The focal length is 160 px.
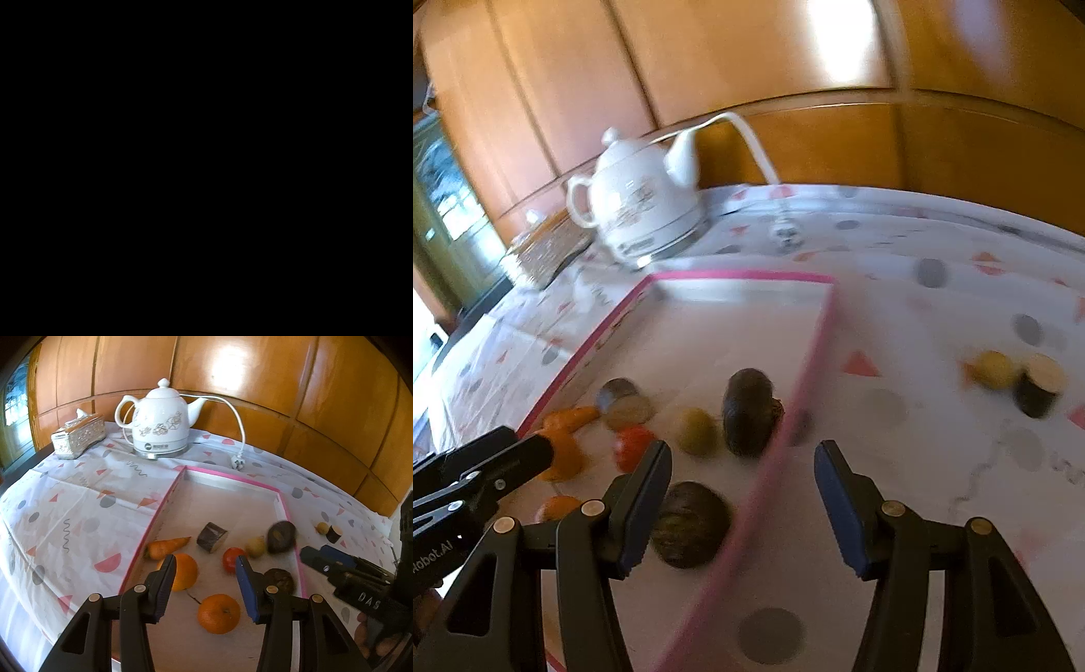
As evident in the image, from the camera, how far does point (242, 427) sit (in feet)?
1.03

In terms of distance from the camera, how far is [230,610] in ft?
0.38

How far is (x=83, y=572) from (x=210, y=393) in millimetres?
505

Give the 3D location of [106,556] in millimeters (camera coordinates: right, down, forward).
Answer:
(-121, 50, 163)

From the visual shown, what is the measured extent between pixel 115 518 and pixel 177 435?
234mm

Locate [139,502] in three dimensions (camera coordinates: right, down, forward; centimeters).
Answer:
(-10.3, -2.1, 23.6)

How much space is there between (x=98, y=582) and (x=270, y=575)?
194 millimetres

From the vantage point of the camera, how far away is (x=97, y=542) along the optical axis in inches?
6.87

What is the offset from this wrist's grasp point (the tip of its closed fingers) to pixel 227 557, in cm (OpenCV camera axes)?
(2.6, 1.0, 3.8)

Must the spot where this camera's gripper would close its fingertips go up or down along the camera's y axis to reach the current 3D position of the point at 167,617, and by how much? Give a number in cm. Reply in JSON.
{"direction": "down", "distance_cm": 6.4}

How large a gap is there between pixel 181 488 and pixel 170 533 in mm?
96

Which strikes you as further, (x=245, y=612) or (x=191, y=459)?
(x=191, y=459)

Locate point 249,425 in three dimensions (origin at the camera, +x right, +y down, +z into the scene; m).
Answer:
(0.134, -0.268, 0.402)

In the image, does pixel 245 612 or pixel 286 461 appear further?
pixel 286 461

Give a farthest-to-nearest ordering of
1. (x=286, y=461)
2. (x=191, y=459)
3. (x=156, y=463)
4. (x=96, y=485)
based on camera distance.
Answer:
(x=286, y=461)
(x=191, y=459)
(x=156, y=463)
(x=96, y=485)

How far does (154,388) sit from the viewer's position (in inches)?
14.60

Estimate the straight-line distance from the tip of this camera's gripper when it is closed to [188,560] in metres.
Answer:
0.02

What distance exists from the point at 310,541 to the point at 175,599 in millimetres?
250

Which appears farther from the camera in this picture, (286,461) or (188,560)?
(286,461)

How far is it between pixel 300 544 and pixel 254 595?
0.21 metres

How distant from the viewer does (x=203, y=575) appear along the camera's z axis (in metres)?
0.17

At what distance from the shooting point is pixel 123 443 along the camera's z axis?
38.8 cm

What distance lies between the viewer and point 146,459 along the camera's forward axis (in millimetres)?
325

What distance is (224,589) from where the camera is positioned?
161 millimetres

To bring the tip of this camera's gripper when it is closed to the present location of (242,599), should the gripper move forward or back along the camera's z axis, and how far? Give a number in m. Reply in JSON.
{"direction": "forward", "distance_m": 0.024}

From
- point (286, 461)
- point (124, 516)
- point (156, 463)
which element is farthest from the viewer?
point (286, 461)

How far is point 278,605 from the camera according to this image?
61mm
